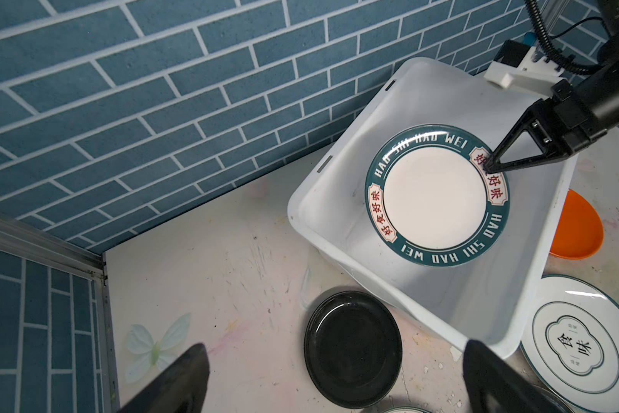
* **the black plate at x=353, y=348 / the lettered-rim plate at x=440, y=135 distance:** 32.1 centimeters.
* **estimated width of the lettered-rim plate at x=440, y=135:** 16.1 centimeters.
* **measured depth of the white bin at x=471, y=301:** 40.9 centimeters.
